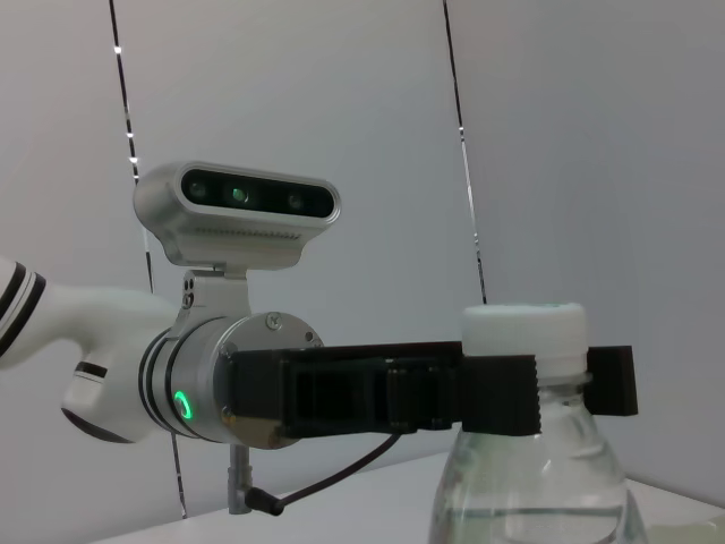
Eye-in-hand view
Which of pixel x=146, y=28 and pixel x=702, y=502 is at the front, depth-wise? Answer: pixel x=702, y=502
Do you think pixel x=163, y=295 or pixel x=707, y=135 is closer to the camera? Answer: pixel x=707, y=135
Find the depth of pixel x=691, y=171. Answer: roughly 22.5 in
